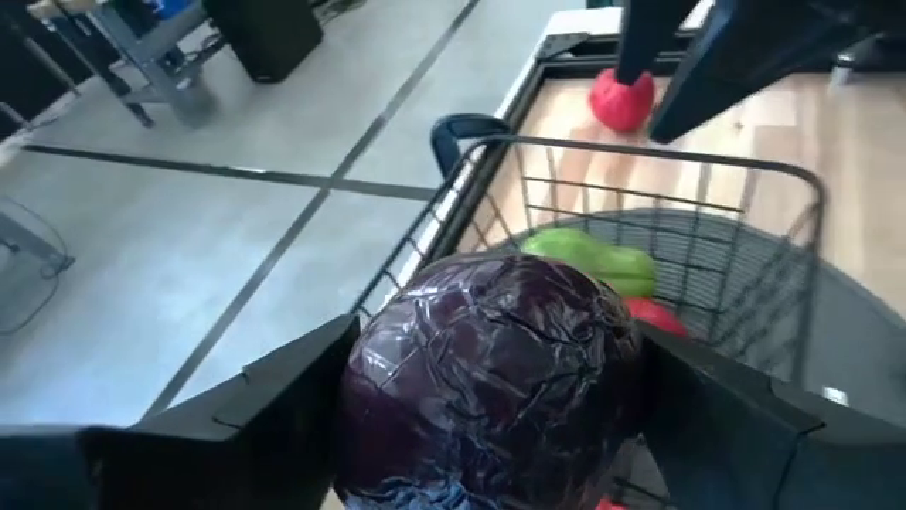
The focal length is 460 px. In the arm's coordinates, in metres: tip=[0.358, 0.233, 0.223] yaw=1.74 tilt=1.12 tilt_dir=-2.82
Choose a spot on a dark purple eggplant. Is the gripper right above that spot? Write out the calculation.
Dark purple eggplant: pixel (487, 376)
Where the gripper would land: (498, 338)
Error right in the picture ~ 0.003 m
Error up in the picture ~ -0.024 m
Picture right, in the arm's axes = (cos(yaw), sin(yaw)) = (cos(1.74), sin(1.74)) = (-0.168, 0.986)
Picture up, in the arm's axes = (-sin(yaw), cos(yaw)) = (-0.986, -0.168)
Move = error right * picture right + error up * picture up = 0.003 * (-0.168, 0.986) + (-0.024) * (-0.986, -0.168) = (0.023, 0.007) m
Target = tip + move = (0.358, 0.233) + (0.023, 0.007) = (0.381, 0.240) m
Distance to move = sqrt(0.023**2 + 0.007**2) = 0.024 m
Lined up (within 0.02 m)? 0.024 >= 0.02, so no
